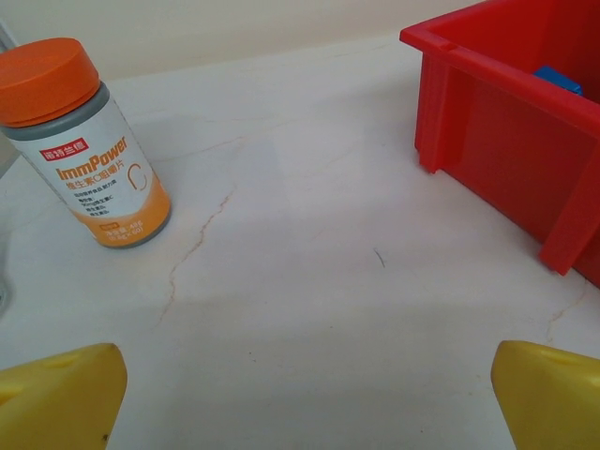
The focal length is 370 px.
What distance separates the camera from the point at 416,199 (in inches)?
8.73

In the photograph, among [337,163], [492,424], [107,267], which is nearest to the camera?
[492,424]

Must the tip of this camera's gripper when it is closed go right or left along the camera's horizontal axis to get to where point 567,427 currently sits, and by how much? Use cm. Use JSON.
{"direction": "right", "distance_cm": 4.8}

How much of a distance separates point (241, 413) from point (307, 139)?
0.638 ft

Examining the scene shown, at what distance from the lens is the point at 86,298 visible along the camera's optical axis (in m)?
0.207

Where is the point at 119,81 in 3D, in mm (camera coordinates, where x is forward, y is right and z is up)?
(416, -206, 163)

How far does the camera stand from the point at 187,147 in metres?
0.298

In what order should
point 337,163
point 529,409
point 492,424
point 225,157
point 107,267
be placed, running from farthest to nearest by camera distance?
point 225,157 > point 337,163 > point 107,267 > point 492,424 > point 529,409

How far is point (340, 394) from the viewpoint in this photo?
15.2 cm

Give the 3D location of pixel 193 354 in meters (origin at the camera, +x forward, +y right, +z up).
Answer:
(0.174, -0.051, -0.062)

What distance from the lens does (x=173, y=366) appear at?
17.2 cm

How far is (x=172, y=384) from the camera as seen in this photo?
0.166 metres

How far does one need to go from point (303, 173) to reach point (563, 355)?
0.633 feet

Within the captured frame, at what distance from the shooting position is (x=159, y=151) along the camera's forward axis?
299 millimetres

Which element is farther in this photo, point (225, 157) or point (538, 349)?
point (225, 157)

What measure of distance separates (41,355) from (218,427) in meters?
0.106

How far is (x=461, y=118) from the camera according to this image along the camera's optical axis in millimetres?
197

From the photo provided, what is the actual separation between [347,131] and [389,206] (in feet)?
0.281

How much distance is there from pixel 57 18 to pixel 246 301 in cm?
39.3

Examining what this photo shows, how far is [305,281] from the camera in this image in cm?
19.3

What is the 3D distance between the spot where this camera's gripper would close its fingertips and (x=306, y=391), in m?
0.071

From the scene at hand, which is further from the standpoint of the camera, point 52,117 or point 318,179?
point 318,179

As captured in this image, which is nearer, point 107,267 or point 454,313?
point 454,313

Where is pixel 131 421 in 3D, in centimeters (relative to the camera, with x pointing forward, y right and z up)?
(15.7, -7.3, -8.5)

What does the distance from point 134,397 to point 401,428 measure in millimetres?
116

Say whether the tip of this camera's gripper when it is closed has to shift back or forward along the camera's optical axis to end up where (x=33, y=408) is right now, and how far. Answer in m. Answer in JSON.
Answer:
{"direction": "back", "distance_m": 0.029}

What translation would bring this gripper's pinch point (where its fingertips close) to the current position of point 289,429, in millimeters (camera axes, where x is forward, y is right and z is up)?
(53, -6, -47)
